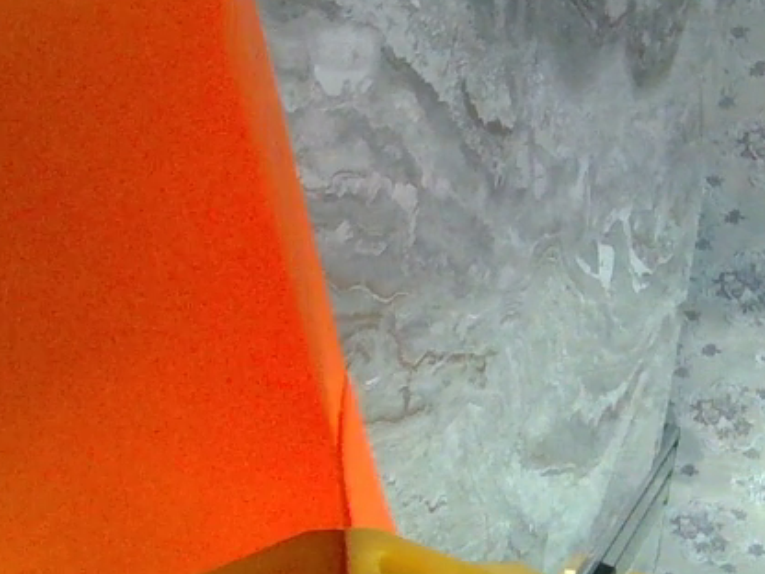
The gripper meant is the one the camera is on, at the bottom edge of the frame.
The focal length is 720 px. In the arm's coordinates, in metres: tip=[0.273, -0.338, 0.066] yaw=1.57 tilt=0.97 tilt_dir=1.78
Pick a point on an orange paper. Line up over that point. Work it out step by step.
Orange paper: at (41, 389)
Where the gripper would land: (101, 462)
Offset right in the picture: about -0.008 m
Offset up in the picture: about 0.017 m
Picture right, in the arm's axes = (cos(yaw), sin(yaw)) = (cos(1.57), sin(1.57)) = (0.001, 1.000)
Picture up, in the arm's axes = (-sin(yaw), cos(yaw)) = (-1.000, 0.001)
Move = offset right * picture right + offset up * picture up = -0.008 * (0.001, 1.000) + 0.017 * (-1.000, 0.001) = (-0.017, -0.008) m
Target = tip + move = (0.273, -0.338) + (-0.017, -0.008) = (0.256, -0.346) m
Distance to move = sqrt((-0.017)^2 + (-0.008)^2) = 0.019 m
Already lined up (within 0.02 m)? 0.019 < 0.02, so yes
